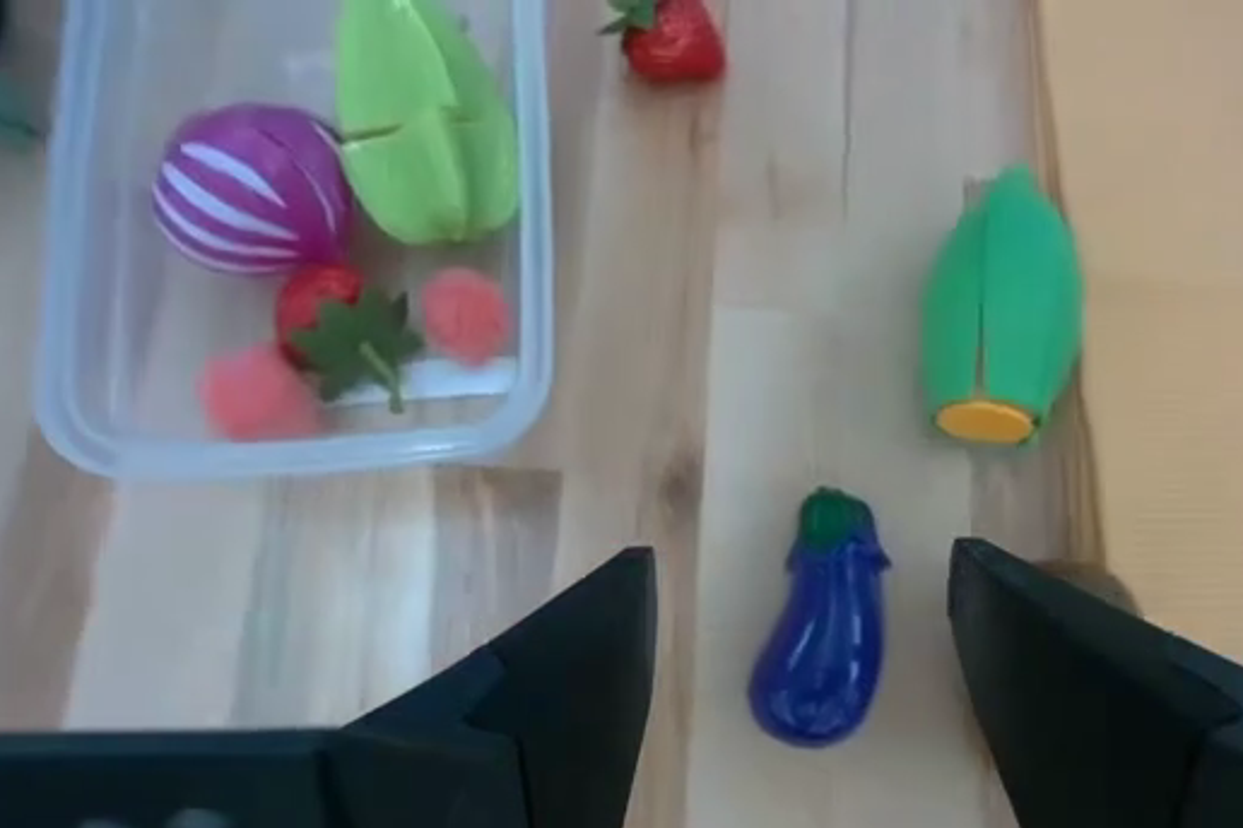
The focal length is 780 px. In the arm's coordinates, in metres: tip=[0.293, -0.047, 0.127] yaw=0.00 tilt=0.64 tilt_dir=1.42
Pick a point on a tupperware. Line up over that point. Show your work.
Tupperware: pixel (112, 314)
Where the gripper would land: (715, 626)
Gap right in the image: about -0.161 m
Gap up in the image: about 0.075 m
Image right, in the arm's axes = (cos(yaw), sin(yaw)) = (cos(0.00), sin(0.00)) = (1.000, 0.000)
Image up, in the arm's axes = (-sin(yaw), cos(yaw)) = (0.000, 1.000)
Move = gap right * image right + gap up * image up = -0.161 * (1.000, 0.000) + 0.075 * (0.000, 1.000) = (-0.161, 0.075) m
Target = tip + move = (0.293, -0.047) + (-0.161, 0.075) = (0.132, 0.028) m
Distance to move = sqrt((-0.161)^2 + 0.075^2) = 0.178 m
Lined up to begin with (within 0.02 m)? 0.178 >= 0.02, so no
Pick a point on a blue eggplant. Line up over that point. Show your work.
Blue eggplant: pixel (820, 660)
Where the gripper would land: (715, 626)
Gap right in the image: about 0.026 m
Gap up in the image: about -0.011 m
Image right, in the arm's axes = (cos(yaw), sin(yaw)) = (cos(0.00), sin(0.00)) = (1.000, 0.000)
Image up, in the arm's axes = (-sin(yaw), cos(yaw)) = (0.000, 1.000)
Move = gap right * image right + gap up * image up = 0.026 * (1.000, 0.000) + (-0.011) * (0.000, 1.000) = (0.026, -0.011) m
Target = tip + move = (0.293, -0.047) + (0.026, -0.011) = (0.319, -0.058) m
Distance to move = sqrt(0.026^2 + (-0.011)^2) = 0.028 m
Lined up to begin with (within 0.02 m)? 0.028 >= 0.02, so no
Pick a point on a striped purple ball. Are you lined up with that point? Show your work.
Striped purple ball: pixel (251, 191)
Where the gripper would land: (715, 626)
Gap right in the image: about -0.128 m
Gap up in the image: about 0.108 m
Image right, in the arm's axes = (cos(yaw), sin(yaw)) = (cos(0.00), sin(0.00)) = (1.000, 0.000)
Image up, in the arm's axes = (-sin(yaw), cos(yaw)) = (0.000, 1.000)
Move = gap right * image right + gap up * image up = -0.128 * (1.000, 0.000) + 0.108 * (0.000, 1.000) = (-0.128, 0.108) m
Target = tip + move = (0.293, -0.047) + (-0.128, 0.108) = (0.165, 0.061) m
Distance to move = sqrt((-0.128)^2 + 0.108^2) = 0.167 m
Lined up (within 0.02 m)? 0.167 >= 0.02, so no
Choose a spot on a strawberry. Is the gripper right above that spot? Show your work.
Strawberry: pixel (321, 285)
Where the gripper would land: (715, 626)
Gap right in the image: about -0.114 m
Gap up in the image: about 0.090 m
Image right, in the arm's axes = (cos(yaw), sin(yaw)) = (cos(0.00), sin(0.00)) = (1.000, 0.000)
Image up, in the arm's axes = (-sin(yaw), cos(yaw)) = (0.000, 1.000)
Move = gap right * image right + gap up * image up = -0.114 * (1.000, 0.000) + 0.090 * (0.000, 1.000) = (-0.114, 0.090) m
Target = tip + move = (0.293, -0.047) + (-0.114, 0.090) = (0.179, 0.043) m
Distance to move = sqrt((-0.114)^2 + 0.090^2) = 0.145 m
Lined up (within 0.02 m)? 0.145 >= 0.02, so no
